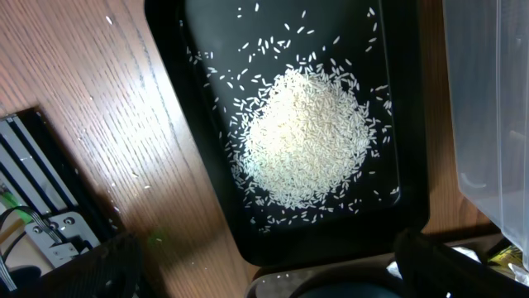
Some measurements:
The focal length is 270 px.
For the fingers to line up with the black tray near (413, 124), the hand should shift 13.2 cm right.
